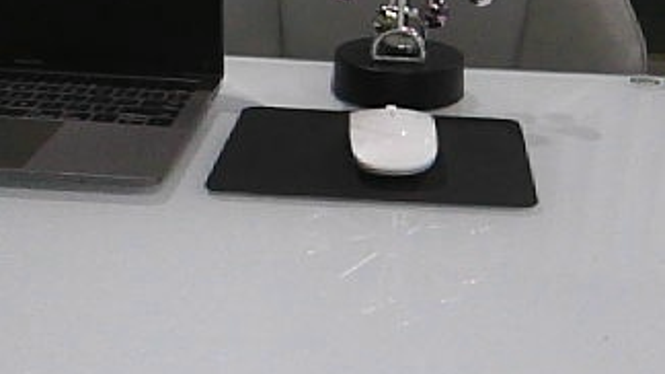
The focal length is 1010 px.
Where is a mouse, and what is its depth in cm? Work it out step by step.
Location: (395, 140)
Endpoints: (349, 140), (436, 140)
Size in the image = 436 − 349 = 87 px
True size ≈ 5.6 cm
Distance = focal length × true size ÷ size in the image = 1010 × 5.6 ÷ 87 = 65.0 cm
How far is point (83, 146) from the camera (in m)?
0.654
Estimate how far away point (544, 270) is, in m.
0.551
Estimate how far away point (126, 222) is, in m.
0.580
